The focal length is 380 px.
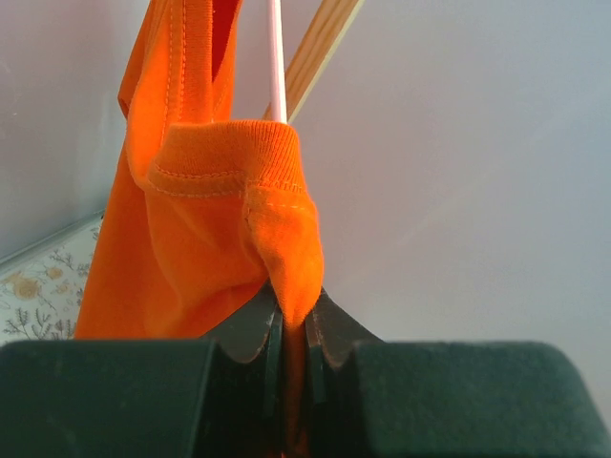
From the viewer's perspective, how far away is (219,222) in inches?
5.23

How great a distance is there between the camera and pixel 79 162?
20.34 inches

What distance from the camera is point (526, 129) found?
0.321 metres

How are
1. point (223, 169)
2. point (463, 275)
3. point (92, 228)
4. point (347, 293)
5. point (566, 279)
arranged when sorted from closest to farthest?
point (223, 169) → point (566, 279) → point (463, 275) → point (347, 293) → point (92, 228)

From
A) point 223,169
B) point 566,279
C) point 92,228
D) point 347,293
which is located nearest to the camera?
point 223,169

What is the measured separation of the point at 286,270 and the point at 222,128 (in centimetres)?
4.9

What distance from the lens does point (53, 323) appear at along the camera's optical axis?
493mm

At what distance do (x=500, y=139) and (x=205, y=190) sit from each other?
1.005 feet

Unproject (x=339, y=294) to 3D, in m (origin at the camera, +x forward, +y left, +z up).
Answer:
(0.533, -0.059, -0.088)

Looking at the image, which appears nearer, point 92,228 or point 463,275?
point 463,275

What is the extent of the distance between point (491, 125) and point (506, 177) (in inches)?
2.07

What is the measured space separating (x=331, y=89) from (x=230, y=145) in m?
0.299

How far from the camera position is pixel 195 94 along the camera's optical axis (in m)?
0.160

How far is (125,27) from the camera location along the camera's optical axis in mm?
403

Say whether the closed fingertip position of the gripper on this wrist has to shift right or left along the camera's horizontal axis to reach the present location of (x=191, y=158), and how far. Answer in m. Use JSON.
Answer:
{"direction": "left", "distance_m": 0.035}

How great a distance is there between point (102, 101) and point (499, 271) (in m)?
0.507

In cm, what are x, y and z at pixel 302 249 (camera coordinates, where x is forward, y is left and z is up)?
(10.7, -0.1, -0.5)

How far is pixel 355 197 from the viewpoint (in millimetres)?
437

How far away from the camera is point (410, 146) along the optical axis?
377 millimetres

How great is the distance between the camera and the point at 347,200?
44.5 centimetres

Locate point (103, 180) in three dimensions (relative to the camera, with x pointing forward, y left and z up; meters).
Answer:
(0.593, 0.310, 0.082)

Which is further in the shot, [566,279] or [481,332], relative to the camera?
[481,332]

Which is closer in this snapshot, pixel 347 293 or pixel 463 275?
pixel 463 275

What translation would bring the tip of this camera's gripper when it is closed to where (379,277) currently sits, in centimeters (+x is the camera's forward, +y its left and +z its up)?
(33.1, -10.6, -3.9)

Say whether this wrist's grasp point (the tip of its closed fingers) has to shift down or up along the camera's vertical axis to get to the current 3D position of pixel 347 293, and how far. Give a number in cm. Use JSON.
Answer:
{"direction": "down", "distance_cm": 6.7}

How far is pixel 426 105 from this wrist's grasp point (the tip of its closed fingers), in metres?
0.272

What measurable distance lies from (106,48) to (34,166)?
174 millimetres
